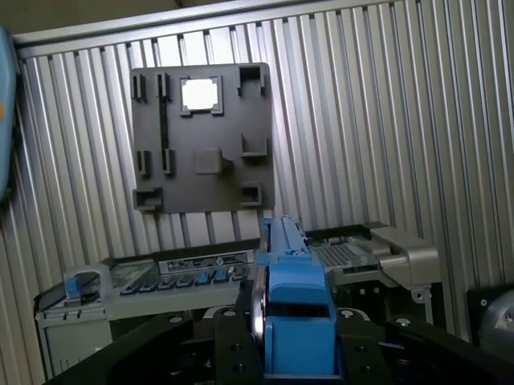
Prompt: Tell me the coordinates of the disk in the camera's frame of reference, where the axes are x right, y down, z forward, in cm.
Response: (0.1, 4.0, 11.7)

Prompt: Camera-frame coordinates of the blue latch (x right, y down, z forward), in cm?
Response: (-18.7, 9.1, 32.2)

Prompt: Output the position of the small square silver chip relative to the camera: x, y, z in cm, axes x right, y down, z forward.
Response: (-8.0, -14.7, 45.4)

